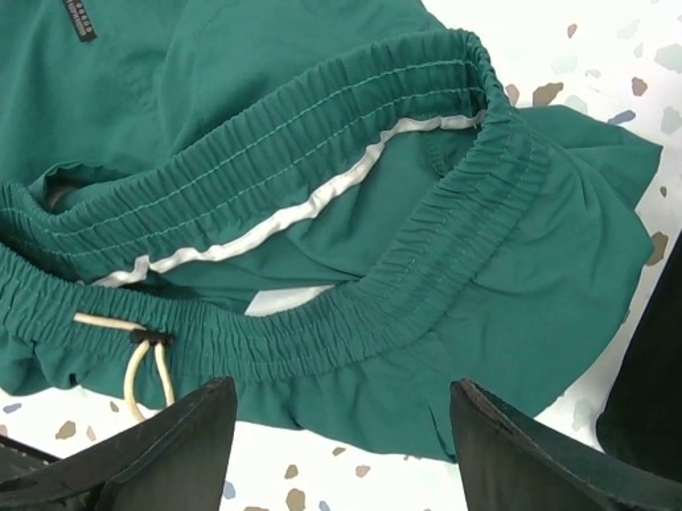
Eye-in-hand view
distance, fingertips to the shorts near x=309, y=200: 0.14 m
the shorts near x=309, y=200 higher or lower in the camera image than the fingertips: higher
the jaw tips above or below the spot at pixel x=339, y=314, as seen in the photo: below
